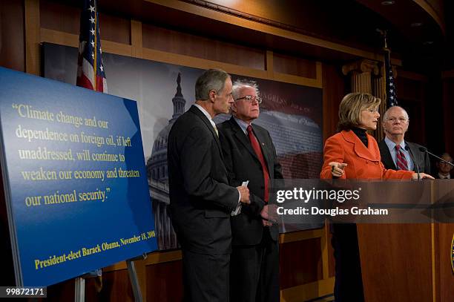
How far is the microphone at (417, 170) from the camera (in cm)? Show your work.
Edges: (406, 143), (420, 179)
Physical size across the line of sight ~ 26.9 cm
Size in the image = sqrt((420 - 406)**2 + (179 - 143)**2) = 39 px
Focal length ~ 490 px
Depth = focal length * physical size / size in the image = 490 * 26.9 / 39 = 338.0 cm
